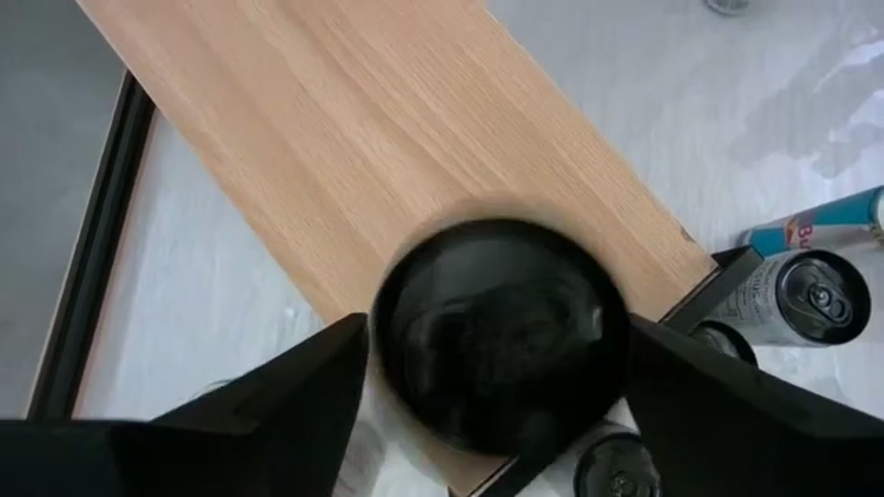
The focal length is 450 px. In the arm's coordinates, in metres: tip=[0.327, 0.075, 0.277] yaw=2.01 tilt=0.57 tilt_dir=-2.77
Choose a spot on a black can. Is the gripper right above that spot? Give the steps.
Black can: pixel (716, 330)
Where the gripper would land: (455, 344)
Error right in the image: about 0.143 m
Error up in the image: about 0.007 m
Image right, in the arm's axes = (cos(yaw), sin(yaw)) = (cos(2.01), sin(2.01)) = (-0.425, 0.905)
Image up, in the arm's axes = (-sin(yaw), cos(yaw)) = (-0.905, -0.425)
Move = error right * image right + error up * image up = 0.143 * (-0.425, 0.905) + 0.007 * (-0.905, -0.425) = (-0.067, 0.126) m
New position = tip + move = (0.327, 0.075) + (-0.067, 0.126) = (0.260, 0.201) m
Distance to move = sqrt((-0.067)^2 + 0.126^2) = 0.143 m
Lined up (within 0.02 m)? 0.143 >= 0.02, so no
